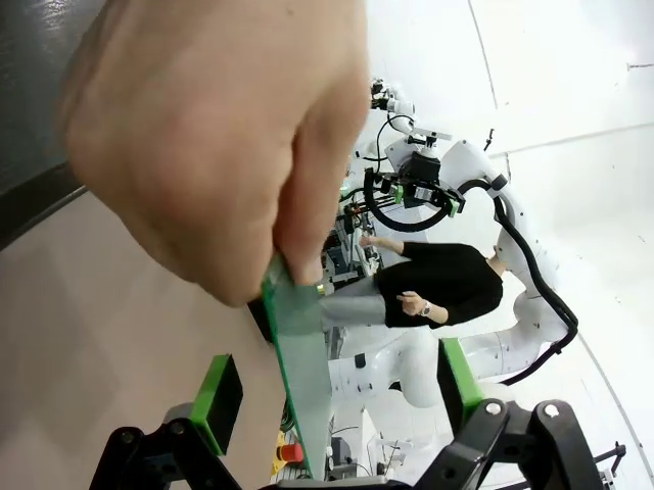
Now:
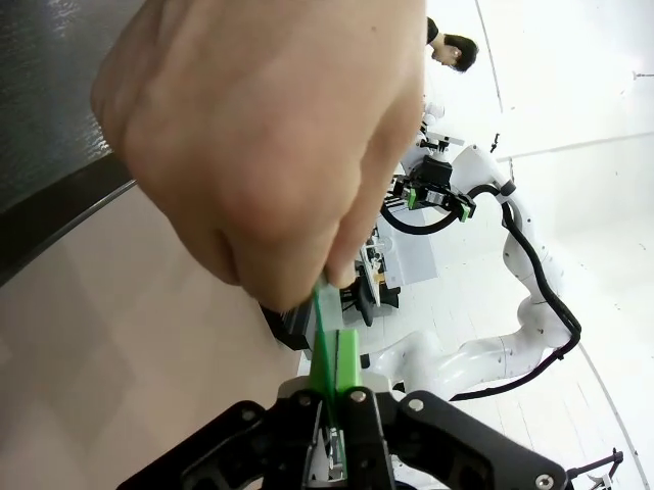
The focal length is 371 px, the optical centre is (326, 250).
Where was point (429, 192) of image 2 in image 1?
[417, 188]
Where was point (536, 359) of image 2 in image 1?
[534, 354]
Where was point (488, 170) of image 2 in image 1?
[479, 165]
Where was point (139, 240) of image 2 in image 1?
[121, 240]
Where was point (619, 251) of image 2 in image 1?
[618, 244]
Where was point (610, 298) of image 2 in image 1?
[610, 291]
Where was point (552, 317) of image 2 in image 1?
[548, 311]
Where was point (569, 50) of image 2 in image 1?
[563, 44]
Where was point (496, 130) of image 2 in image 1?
[491, 125]
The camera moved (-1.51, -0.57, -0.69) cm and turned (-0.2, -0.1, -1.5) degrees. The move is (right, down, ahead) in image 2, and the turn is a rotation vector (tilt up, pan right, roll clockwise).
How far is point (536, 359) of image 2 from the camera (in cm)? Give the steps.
Same point in image 1: (534, 354)
Lens distortion: too large to triangulate
Estimated depth ≈ 75.8 cm
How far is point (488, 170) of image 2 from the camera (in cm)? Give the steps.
Same point in image 1: (479, 165)
Lens distortion: too large to triangulate
Estimated depth ≈ 72.4 cm
